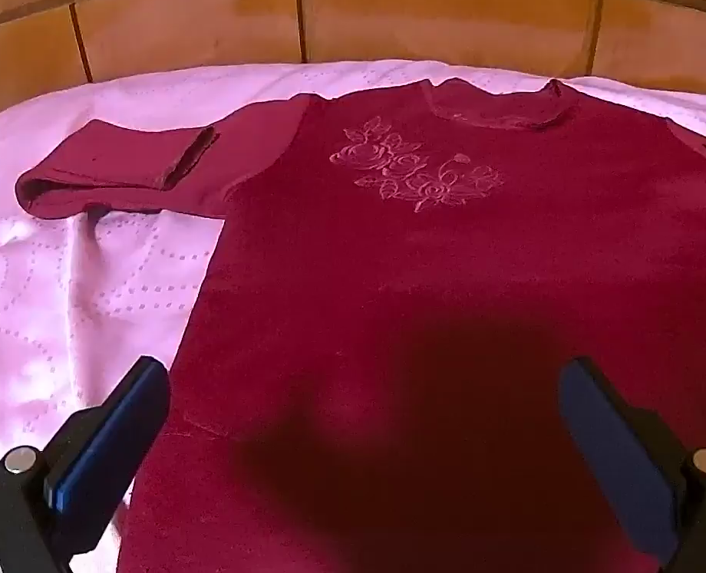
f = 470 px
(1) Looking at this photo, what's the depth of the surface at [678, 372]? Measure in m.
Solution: 0.200 meters.
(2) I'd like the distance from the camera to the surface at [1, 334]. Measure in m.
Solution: 0.248 meters.
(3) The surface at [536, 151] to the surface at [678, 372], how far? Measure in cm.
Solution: 21.1 centimeters.
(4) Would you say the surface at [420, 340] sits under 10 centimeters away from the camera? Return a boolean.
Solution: False
